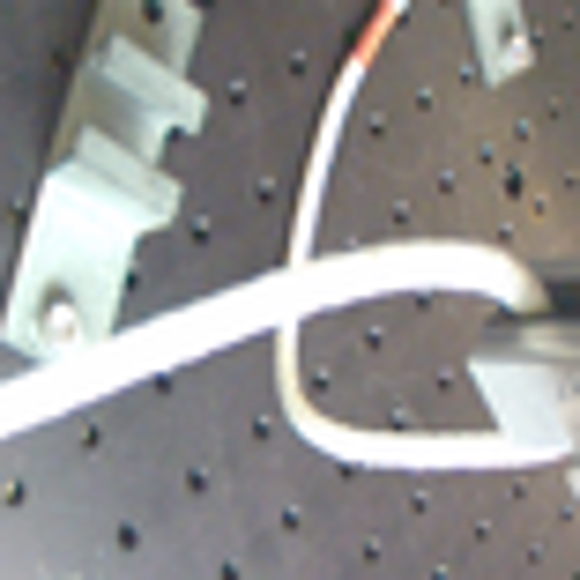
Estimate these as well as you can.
(1) is the point at (494, 219) closer than 18 cm to the camera
(yes/no)
Solution: No.
(2) How far into the scene is the point at (107, 435), counting from the camera? Answer in a sentence.
Solution: The camera is 21.4 cm from the point at (107, 435).
(3) Please report the distance between the lens and the point at (449, 11). Tell me briefly.
Solution: 29.3 cm, roughly.
(4) Estimate depth: the point at (531, 145). Answer in a sentence.
Solution: It's about 31.6 cm away.
(5) how far between the point at (494, 219) and the point at (107, 435)
Answer in a sentence.
Solution: The distance is about 16.7 cm.
(6) In this image, is the point at (182, 293) over 40 cm away from the camera? (yes/no)
Solution: No.
(7) How far off is the point at (40, 100) from whoever took this picture? Answer in a sentence.
Solution: I'd say 20.7 cm.
